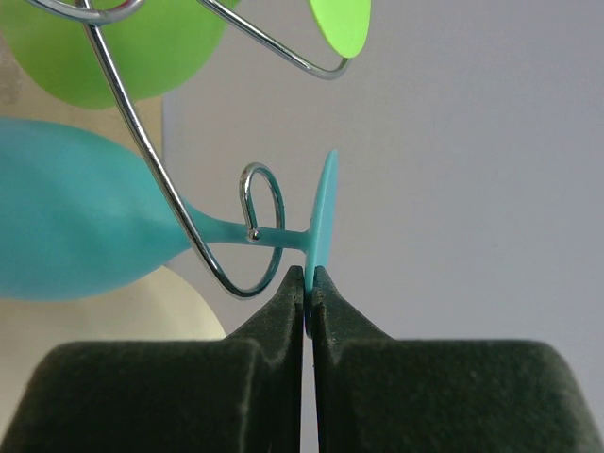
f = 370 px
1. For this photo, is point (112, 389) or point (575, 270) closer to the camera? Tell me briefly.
Looking at point (112, 389) and point (575, 270), the camera sits closer to point (112, 389).
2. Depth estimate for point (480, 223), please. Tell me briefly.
From the lens, point (480, 223) is about 39.3 cm away.
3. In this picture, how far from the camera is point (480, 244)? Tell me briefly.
Point (480, 244) lies at roughly 39.8 cm from the camera.
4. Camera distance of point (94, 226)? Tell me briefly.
From the lens, point (94, 226) is about 13.1 cm away.
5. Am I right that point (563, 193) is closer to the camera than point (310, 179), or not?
Yes.
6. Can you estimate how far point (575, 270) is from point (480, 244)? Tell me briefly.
The distance of point (480, 244) from point (575, 270) is about 9.1 cm.
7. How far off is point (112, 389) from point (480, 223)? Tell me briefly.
A straight line from point (480, 223) to point (112, 389) would be 41.4 cm long.
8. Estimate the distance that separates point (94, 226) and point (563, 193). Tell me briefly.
The segment joining point (94, 226) and point (563, 193) has a length of 39.9 cm.
